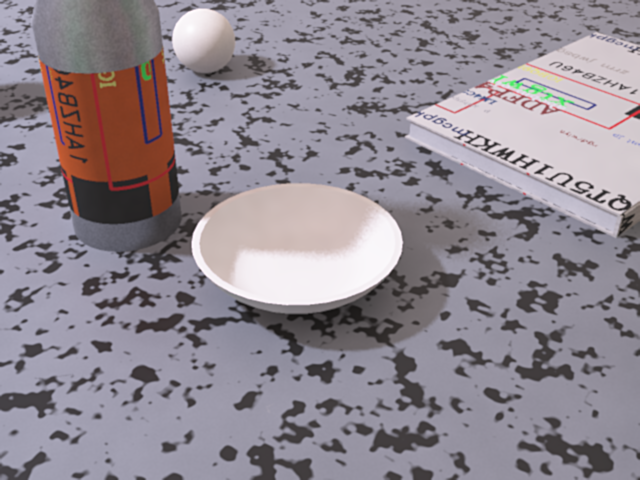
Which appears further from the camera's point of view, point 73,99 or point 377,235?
point 377,235

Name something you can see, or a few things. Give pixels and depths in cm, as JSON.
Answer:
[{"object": "bowl", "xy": [297, 247], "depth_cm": 36.2}, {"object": "book", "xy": [553, 131], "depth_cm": 43.6}]

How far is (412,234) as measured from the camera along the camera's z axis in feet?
1.239

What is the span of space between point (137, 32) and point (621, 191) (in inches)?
9.19

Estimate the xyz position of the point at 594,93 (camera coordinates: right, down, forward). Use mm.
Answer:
(161, -86, 475)

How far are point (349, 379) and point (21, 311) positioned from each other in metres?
0.138

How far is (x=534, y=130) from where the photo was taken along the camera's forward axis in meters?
0.436

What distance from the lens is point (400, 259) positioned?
362 mm

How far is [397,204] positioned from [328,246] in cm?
5.4

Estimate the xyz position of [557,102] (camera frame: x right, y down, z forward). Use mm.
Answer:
(136, -79, 465)

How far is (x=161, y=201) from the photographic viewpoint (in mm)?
361

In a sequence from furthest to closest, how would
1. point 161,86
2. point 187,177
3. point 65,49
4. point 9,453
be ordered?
point 187,177
point 161,86
point 65,49
point 9,453

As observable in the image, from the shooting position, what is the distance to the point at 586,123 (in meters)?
0.444

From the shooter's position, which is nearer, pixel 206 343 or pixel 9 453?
pixel 9 453

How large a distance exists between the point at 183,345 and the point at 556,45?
1.245 feet

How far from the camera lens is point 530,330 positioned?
32.3cm

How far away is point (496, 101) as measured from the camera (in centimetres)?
46.5

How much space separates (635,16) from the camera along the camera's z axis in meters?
0.617
